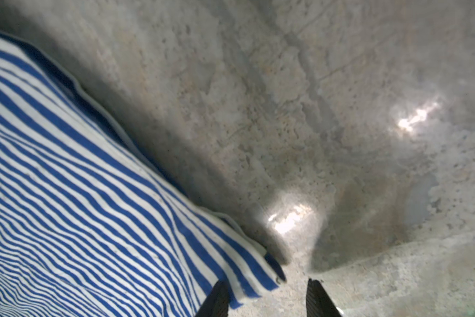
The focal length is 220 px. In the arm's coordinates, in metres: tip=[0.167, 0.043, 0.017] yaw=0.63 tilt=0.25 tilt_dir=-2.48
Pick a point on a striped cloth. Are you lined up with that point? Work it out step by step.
Striped cloth: pixel (88, 258)
Going straight down, the gripper lands at: (269, 268)
Gap right in the picture ≈ -0.120 m
Gap up in the picture ≈ -0.025 m (measured in the arm's xy plane; from this camera angle, the point appears above the landing spot)
Picture right, in the arm's axes = (cos(yaw), sin(yaw)) = (cos(0.63), sin(0.63)) = (0.808, 0.589)
Picture up, in the arm's axes = (-sin(yaw), cos(yaw)) = (-0.589, 0.808)
Move = gap right * picture right + gap up * picture up = -0.120 * (0.808, 0.589) + (-0.025) * (-0.589, 0.808) = (-0.082, -0.091) m
Target = tip + move = (0.167, 0.043) + (-0.082, -0.091) = (0.085, -0.048) m
Distance to move = sqrt((-0.082)^2 + (-0.091)^2) = 0.122 m
Lined up (within 0.02 m)? 0.122 >= 0.02, so no
